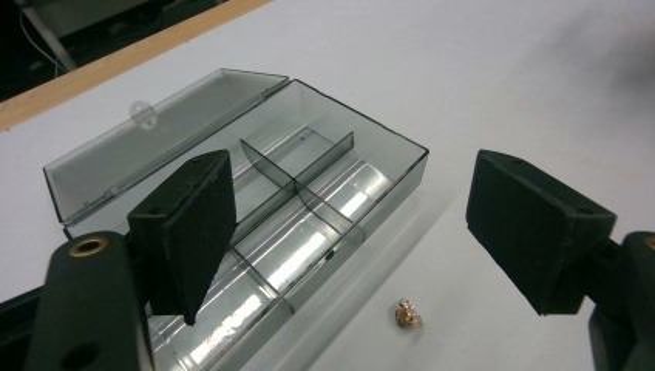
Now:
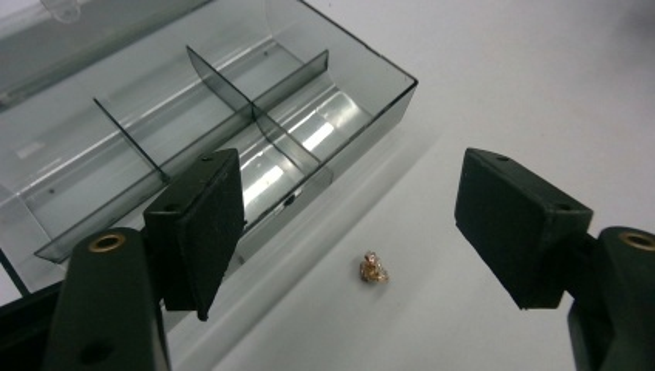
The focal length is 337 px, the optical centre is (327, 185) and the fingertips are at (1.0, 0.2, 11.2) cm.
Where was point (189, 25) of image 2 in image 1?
[242, 124]
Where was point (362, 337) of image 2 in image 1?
out of view
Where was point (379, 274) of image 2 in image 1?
[414, 319]
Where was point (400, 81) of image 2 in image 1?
[414, 151]
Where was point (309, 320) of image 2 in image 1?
[354, 365]
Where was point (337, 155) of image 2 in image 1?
[367, 215]
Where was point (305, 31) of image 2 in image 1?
[332, 118]
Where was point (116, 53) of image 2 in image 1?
[190, 150]
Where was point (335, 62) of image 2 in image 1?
[360, 140]
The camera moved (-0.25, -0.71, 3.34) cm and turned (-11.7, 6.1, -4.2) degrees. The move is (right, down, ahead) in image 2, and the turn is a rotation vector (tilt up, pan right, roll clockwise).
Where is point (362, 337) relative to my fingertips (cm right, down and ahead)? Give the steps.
In image 1: out of view, so can't triangulate
Depth by eye: about 15.6 cm
Right of the camera = (x - centre x) * depth / focal length = (362 - 327) * 15.6 / 337 = 1.6 cm
Down from the camera = (y - centre y) * depth / focal length = (337 - 185) * 15.6 / 337 = 7.0 cm
From the fingertips = (right, down, depth) - fingertips = (1.6, 7.0, 15.6) - (1.0, 0.2, 11.2) = (0.6, 6.8, 4.4) cm
Would the fingertips close on that exact spot? no
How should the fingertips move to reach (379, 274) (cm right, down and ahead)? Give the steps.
In image 1: (414, 319)
Lens distortion: small
With the camera's turn undone = (414, 319) rotated by (11.7, -6.1, 4.2) degrees = (366, 247)
Disparity in y = 247 - 274 = -27 px
Pixels from centre = 247 - 185 = 62 px
Depth = (focal length * move down - pixels from centre * move ahead) / disparity = (337 * (-0.71) - 62 * 3.34) / (-27) = (-239.27 - 207.08) / (-27) = -446.35 / (-27) = 16.5 cm
Right of the camera = (x - centre x) * depth / focal length = (379 - 327) * 16.5 / 337 = 2.5 cm
Down from the camera = (y - centre y) * depth / focal length = (274 - 185) * 16.5 / 337 = 4.4 cm
From the fingertips = (right, down, depth) - fingertips = (2.5, 4.4, 16.5) - (1.0, 0.2, 11.2) = (1.5, 4.2, 5.3) cm
Would the fingertips close on that exact spot? no
